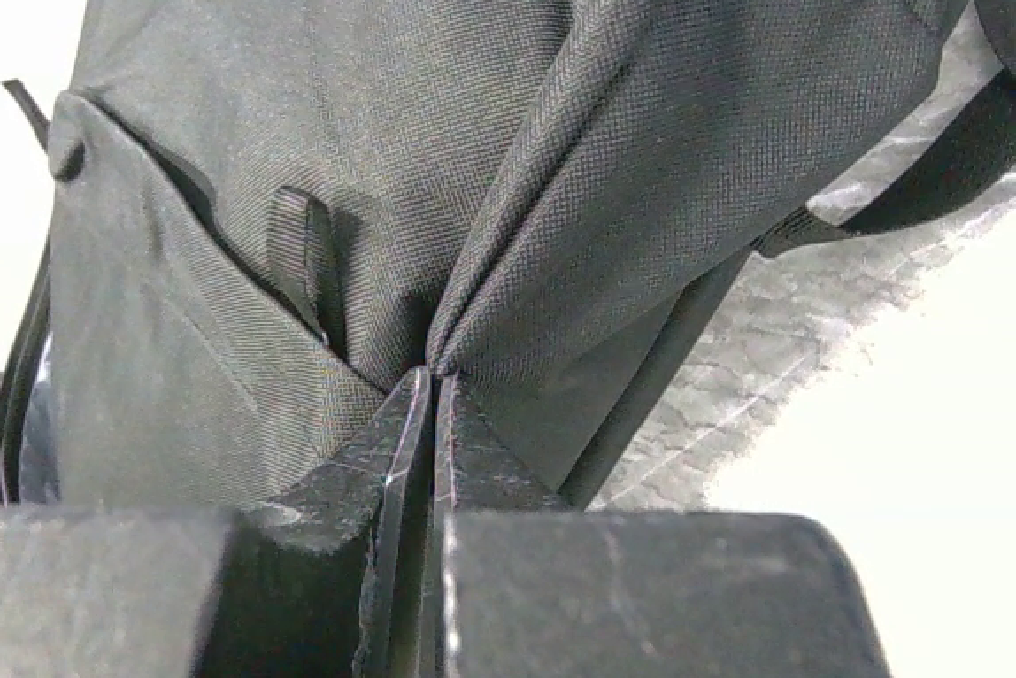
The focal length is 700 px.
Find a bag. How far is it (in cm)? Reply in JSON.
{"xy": [475, 130], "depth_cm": 13.8}
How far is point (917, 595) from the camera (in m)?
0.202
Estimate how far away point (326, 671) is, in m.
0.052
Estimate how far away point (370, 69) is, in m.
0.158
